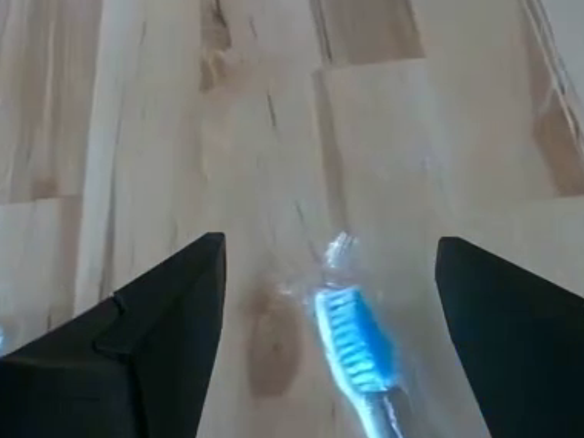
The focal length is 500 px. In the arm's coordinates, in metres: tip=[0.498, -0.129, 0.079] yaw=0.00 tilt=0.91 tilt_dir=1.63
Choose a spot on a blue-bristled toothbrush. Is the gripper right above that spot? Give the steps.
Blue-bristled toothbrush: pixel (358, 349)
Going straight down, the gripper lands at: (331, 321)
Gap right in the image ≈ 0.008 m
Gap up in the image ≈ -0.009 m
Image right, in the arm's axes = (cos(yaw), sin(yaw)) = (cos(0.00), sin(0.00)) = (1.000, 0.000)
Image up, in the arm's axes = (-sin(yaw), cos(yaw)) = (0.000, 1.000)
Move = gap right × image right + gap up × image up = 0.008 × (1.000, 0.000) + (-0.009) × (0.000, 1.000) = (0.008, -0.009) m
Goal = tip + move = (0.498, -0.129) + (0.008, -0.009) = (0.506, -0.138) m
Distance to move = √(0.008² + (-0.009)²) = 0.012 m
Lined up (within 0.02 m)? 0.012 < 0.02, so yes
